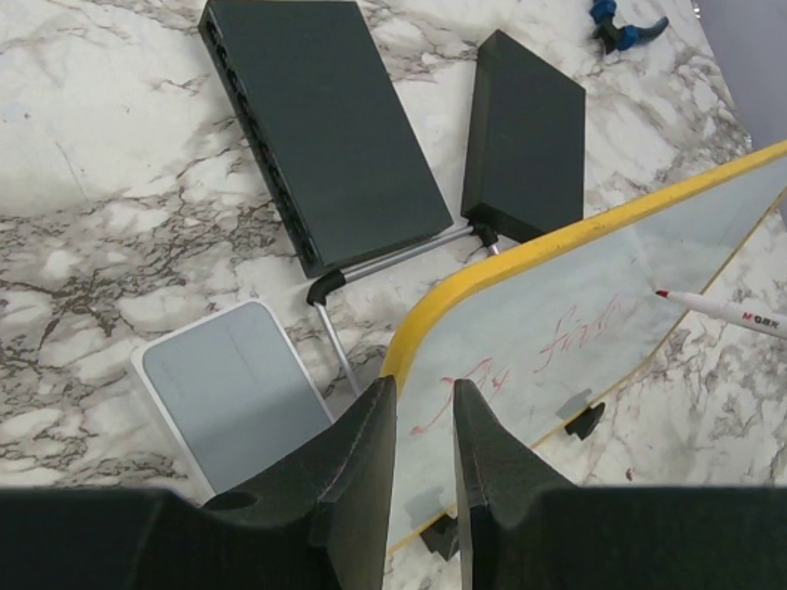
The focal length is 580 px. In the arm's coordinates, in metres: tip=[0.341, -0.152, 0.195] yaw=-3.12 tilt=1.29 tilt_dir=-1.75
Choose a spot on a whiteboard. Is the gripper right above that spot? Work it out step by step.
Whiteboard: at (545, 330)
Where the gripper would land: (246, 455)
Error right in the picture ≈ 0.068 m
Error up in the picture ≈ 0.037 m
Picture right, in the arm's axes = (cos(yaw), sin(yaw)) = (cos(-3.12), sin(-3.12)) = (-1.000, -0.022)
Picture up, in the arm's axes = (-sin(yaw), cos(yaw)) = (0.022, -1.000)
Move = error right · picture right + error up · picture up = 0.068 · (-1.000, -0.022) + 0.037 · (0.022, -1.000) = (-0.067, -0.038) m
Goal = tip + move = (0.341, -0.152) + (-0.067, -0.038) = (0.274, -0.190) m
Distance to move = √((-0.067)² + (-0.038)²) = 0.077 m
Lined up (within 0.02 m)? 0.077 ≥ 0.02, so no
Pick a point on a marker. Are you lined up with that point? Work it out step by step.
Marker: at (766, 323)
Where the gripper would land: (246, 455)
Error right in the picture ≈ 0.181 m
Error up in the picture ≈ 0.055 m
Picture right, in the arm's axes = (cos(yaw), sin(yaw)) = (cos(-3.12), sin(-3.12)) = (-1.000, -0.022)
Picture up, in the arm's axes = (-sin(yaw), cos(yaw)) = (0.022, -1.000)
Move = error right · picture right + error up · picture up = 0.181 · (-1.000, -0.022) + 0.055 · (0.022, -1.000) = (-0.180, -0.059) m
Goal = tip + move = (0.341, -0.152) + (-0.180, -0.059) = (0.161, -0.211) m
Distance to move = √((-0.180)² + (-0.059)²) = 0.189 m
Lined up (within 0.02 m)? 0.189 ≥ 0.02, so no
